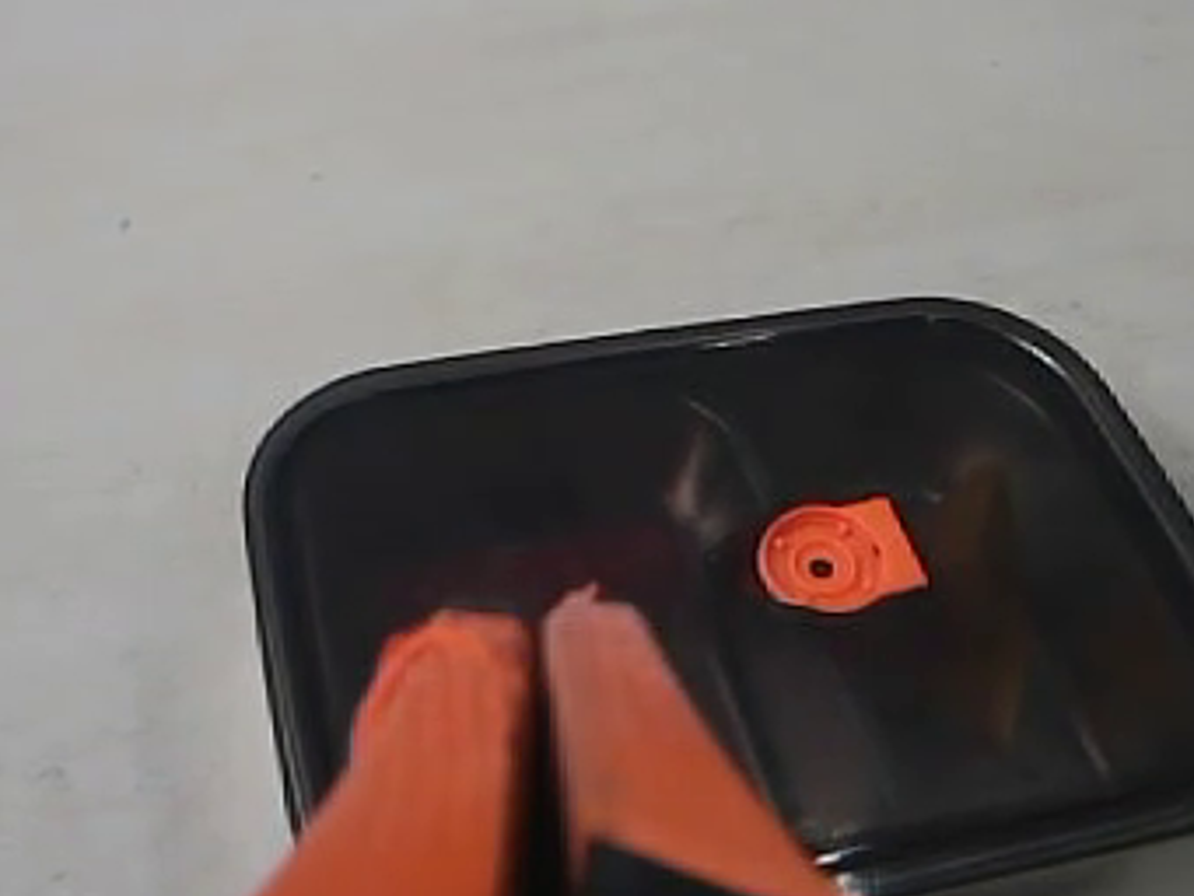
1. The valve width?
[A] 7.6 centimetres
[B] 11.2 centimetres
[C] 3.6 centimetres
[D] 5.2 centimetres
[C] 3.6 centimetres
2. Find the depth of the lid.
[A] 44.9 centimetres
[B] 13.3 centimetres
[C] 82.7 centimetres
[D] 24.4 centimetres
[A] 44.9 centimetres
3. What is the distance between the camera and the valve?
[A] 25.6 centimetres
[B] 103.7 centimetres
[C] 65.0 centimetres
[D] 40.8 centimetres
[D] 40.8 centimetres
